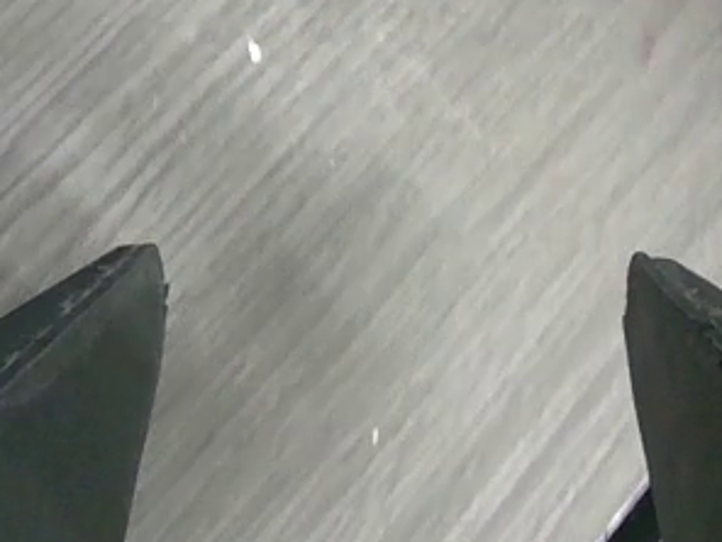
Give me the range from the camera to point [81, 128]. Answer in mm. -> 185 mm
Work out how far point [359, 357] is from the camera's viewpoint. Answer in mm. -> 208 mm
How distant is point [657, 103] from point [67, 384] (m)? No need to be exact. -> 0.16 m
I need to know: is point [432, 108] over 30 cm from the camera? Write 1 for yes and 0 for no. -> 0
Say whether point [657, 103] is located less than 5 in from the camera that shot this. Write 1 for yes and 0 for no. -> 0
